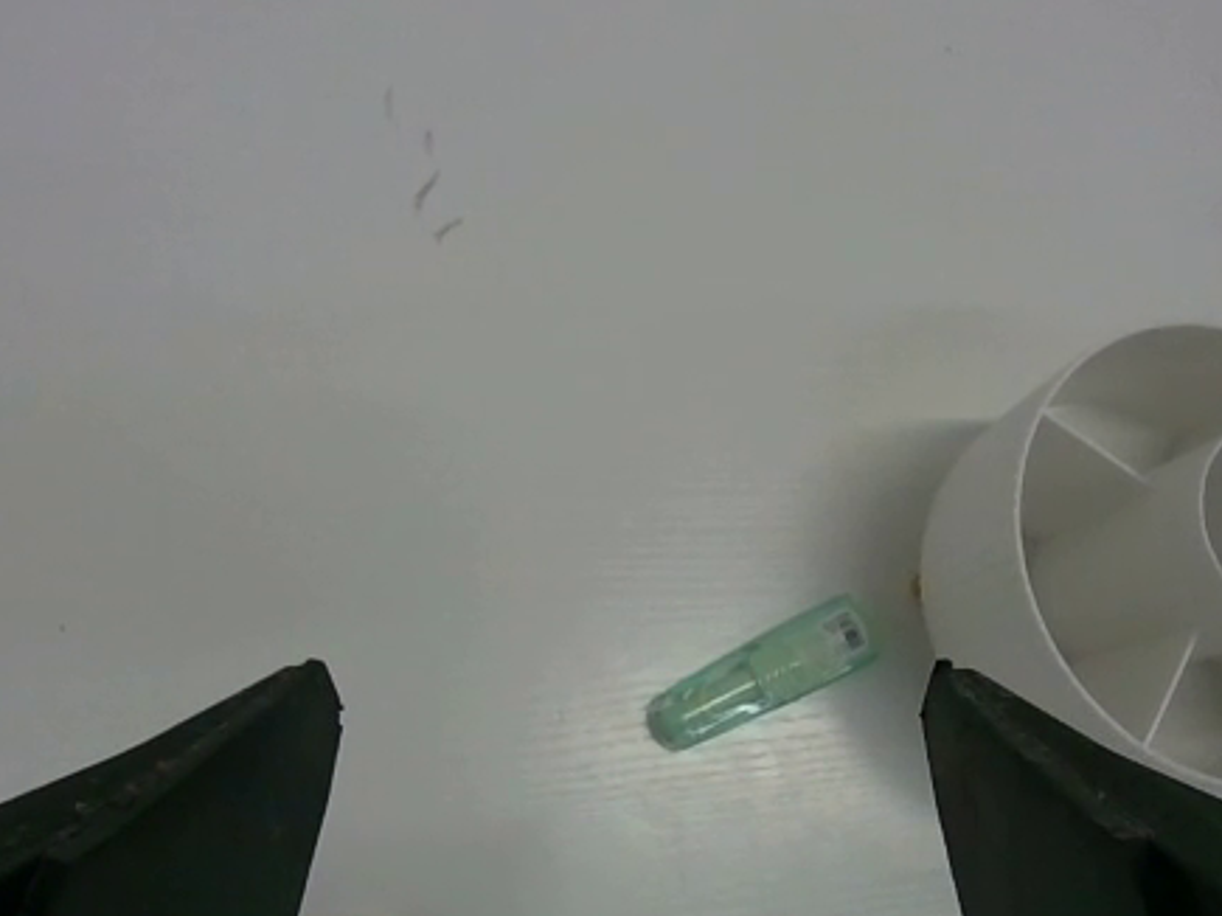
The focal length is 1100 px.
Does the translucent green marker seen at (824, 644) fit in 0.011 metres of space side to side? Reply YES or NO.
NO

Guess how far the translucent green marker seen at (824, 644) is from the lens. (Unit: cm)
roughly 38.7 centimetres

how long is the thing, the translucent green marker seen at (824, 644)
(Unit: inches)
roughly 3.3 inches

